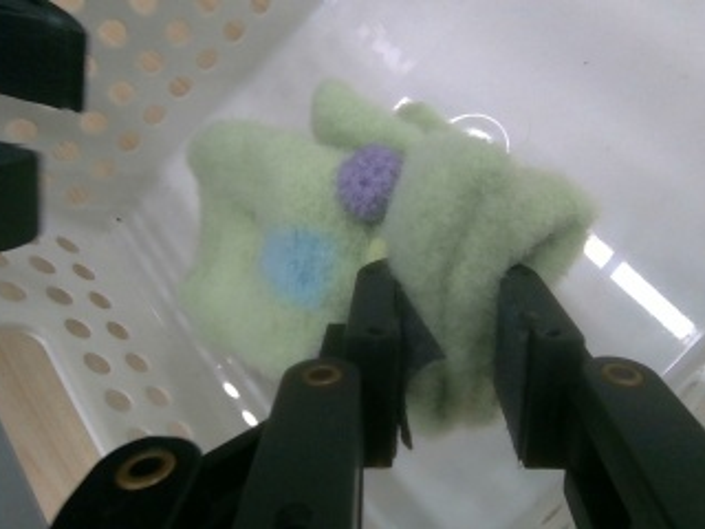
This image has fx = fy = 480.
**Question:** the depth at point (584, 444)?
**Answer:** It's roughly 6.5 cm from the lens.

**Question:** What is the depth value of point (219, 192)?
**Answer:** 12.3 cm from the camera.

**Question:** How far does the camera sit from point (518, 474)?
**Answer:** It's 14.4 cm away.

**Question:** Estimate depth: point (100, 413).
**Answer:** About 14.9 cm.

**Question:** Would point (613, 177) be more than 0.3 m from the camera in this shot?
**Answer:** no

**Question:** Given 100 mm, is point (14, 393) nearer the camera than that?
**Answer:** no

